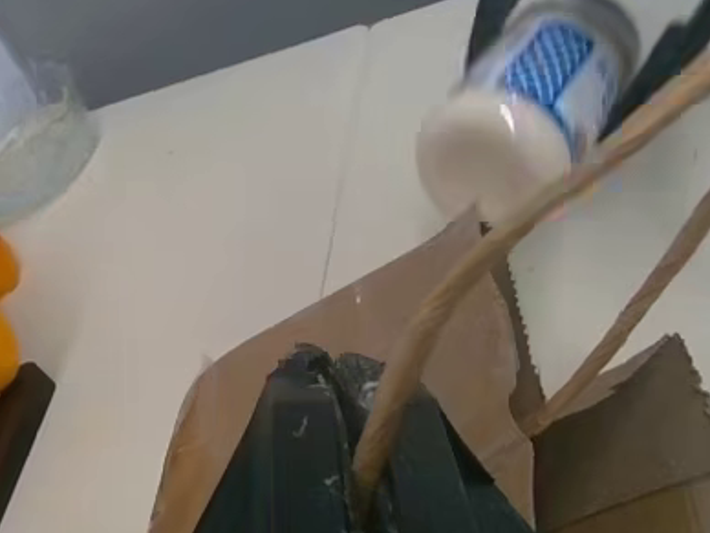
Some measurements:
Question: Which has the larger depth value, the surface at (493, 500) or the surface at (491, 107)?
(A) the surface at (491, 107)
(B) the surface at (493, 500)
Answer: (A) the surface at (491, 107)

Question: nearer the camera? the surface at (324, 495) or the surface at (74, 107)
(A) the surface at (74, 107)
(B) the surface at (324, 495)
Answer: (B) the surface at (324, 495)

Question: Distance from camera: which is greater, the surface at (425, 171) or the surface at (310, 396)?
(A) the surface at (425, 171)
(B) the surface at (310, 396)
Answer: (A) the surface at (425, 171)

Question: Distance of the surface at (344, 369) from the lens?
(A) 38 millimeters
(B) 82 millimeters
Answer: (B) 82 millimeters

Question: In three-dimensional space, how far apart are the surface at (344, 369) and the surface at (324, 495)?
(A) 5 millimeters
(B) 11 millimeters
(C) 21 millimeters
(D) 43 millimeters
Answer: (C) 21 millimeters

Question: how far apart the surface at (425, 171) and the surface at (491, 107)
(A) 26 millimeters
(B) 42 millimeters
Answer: (B) 42 millimeters

